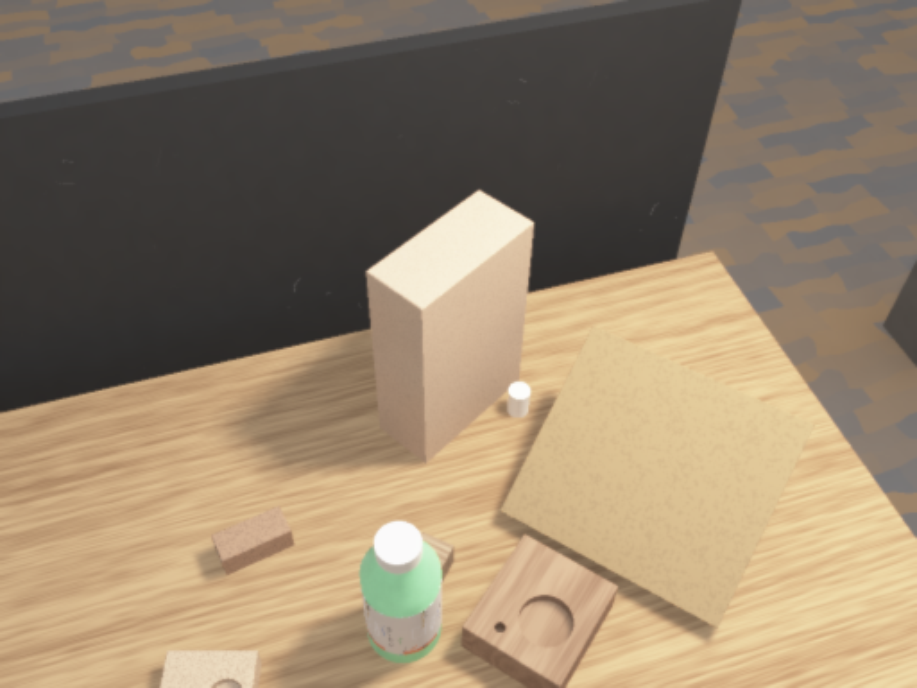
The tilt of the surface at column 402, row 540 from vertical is 90°.
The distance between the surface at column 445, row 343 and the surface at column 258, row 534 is 201 millimeters.
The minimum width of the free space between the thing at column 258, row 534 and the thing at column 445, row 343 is 114 millimeters.
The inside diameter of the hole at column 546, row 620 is 39 millimeters.
